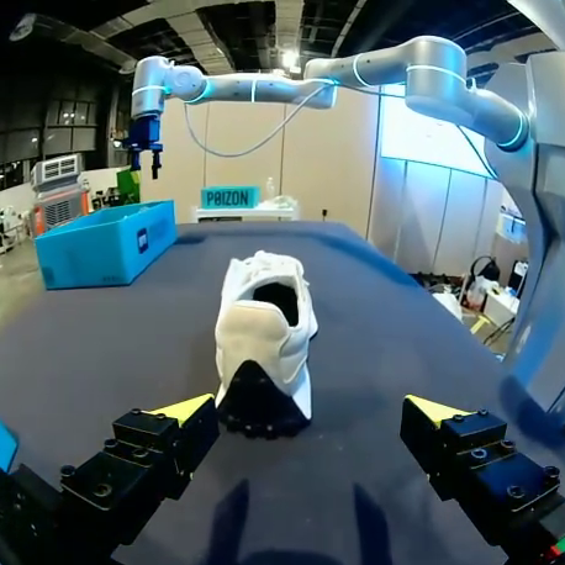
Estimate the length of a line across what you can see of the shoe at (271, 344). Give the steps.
Actual span ≈ 7.5 cm
Opposite edges: (215, 341), (309, 347)
Apparent span = √((309 - 215)² + (347 - 341)²) = 94 px
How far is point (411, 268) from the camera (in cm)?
249.7
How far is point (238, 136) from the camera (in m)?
1.94
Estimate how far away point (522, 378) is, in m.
0.49
